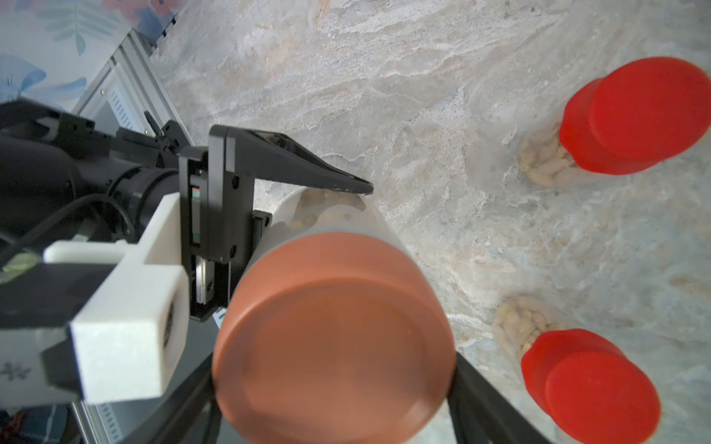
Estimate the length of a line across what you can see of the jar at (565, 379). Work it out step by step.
Real size ≈ 6.7 cm
Endpoints: (540, 406), (606, 339)
Size in pixels = √((606 - 540)² + (406 - 339)²) = 94 px
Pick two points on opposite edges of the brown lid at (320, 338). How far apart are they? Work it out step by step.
Real size ≈ 7.0 cm
Endpoints: (217, 338), (452, 338)
Size in pixels = 452 - 217 = 235 px
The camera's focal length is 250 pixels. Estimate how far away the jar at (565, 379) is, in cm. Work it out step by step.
Depth = focal length × real size / size in pixels = 250 × 6.7 / 94 = 17.8 cm
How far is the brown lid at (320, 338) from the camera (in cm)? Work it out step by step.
Depth = focal length × real size / size in pixels = 250 × 7.0 / 235 = 7.4 cm
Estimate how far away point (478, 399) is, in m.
0.071
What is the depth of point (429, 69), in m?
0.330
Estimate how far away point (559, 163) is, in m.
0.220
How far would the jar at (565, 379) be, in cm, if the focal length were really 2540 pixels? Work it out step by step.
Depth = focal length × real size / size in pixels = 2540 × 6.7 / 94 = 181.0 cm
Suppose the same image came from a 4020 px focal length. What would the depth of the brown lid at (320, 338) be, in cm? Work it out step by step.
Depth = focal length × real size / size in pixels = 4020 × 7.0 / 235 = 119.7 cm
